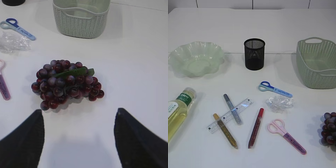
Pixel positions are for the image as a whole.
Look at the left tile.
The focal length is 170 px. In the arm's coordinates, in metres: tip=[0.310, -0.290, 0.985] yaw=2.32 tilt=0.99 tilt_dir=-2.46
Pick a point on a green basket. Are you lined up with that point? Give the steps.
Green basket: at (79, 15)
Going straight down, the gripper lands at: (63, 158)
Error right in the picture ~ 0.028 m
Error up in the picture ~ 0.336 m
Picture right, in the arm's axes = (cos(yaw), sin(yaw)) = (cos(2.32), sin(2.32)) = (-0.681, 0.732)
Picture up, in the arm's axes = (-sin(yaw), cos(yaw)) = (-0.732, -0.681)
Move = error right * picture right + error up * picture up = 0.028 * (-0.681, 0.732) + 0.336 * (-0.732, -0.681) = (-0.265, -0.208) m
Goal = tip + move = (0.310, -0.290) + (-0.265, -0.208) = (0.045, -0.498) m
Length of the move = sqrt((-0.265)**2 + (-0.208)**2) = 0.337 m
Lined up (within 0.02 m)? 0.337 >= 0.02, so no
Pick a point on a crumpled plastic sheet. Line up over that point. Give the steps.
Crumpled plastic sheet: at (13, 42)
Going straight down, the gripper lands at: (63, 158)
Error right in the picture ~ -0.146 m
Error up in the picture ~ 0.293 m
Picture right, in the arm's axes = (cos(yaw), sin(yaw)) = (cos(2.32), sin(2.32)) = (-0.681, 0.732)
Picture up, in the arm's axes = (-sin(yaw), cos(yaw)) = (-0.732, -0.681)
Move = error right * picture right + error up * picture up = -0.146 * (-0.681, 0.732) + 0.293 * (-0.732, -0.681) = (-0.115, -0.306) m
Goal = tip + move = (0.310, -0.290) + (-0.115, -0.306) = (0.195, -0.596) m
Length of the move = sqrt((-0.115)**2 + (-0.306)**2) = 0.327 m
Already lined up (within 0.02 m)? 0.327 >= 0.02, so no
